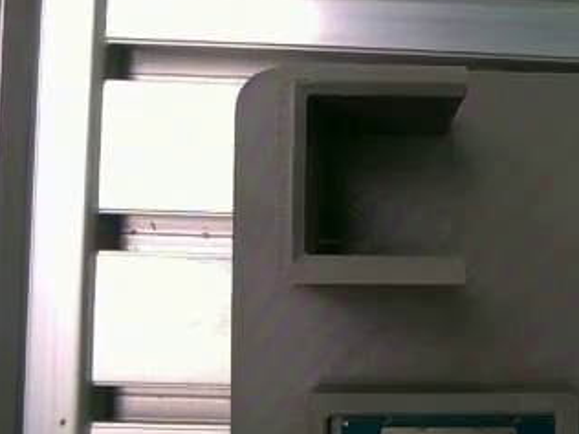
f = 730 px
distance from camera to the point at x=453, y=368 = 16 cm
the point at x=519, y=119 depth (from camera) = 16 cm
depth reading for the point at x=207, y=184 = 18 cm
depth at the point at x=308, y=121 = 13 cm
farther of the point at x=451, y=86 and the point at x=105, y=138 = the point at x=105, y=138
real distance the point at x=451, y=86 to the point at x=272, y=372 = 8 cm
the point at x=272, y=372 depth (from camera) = 16 cm
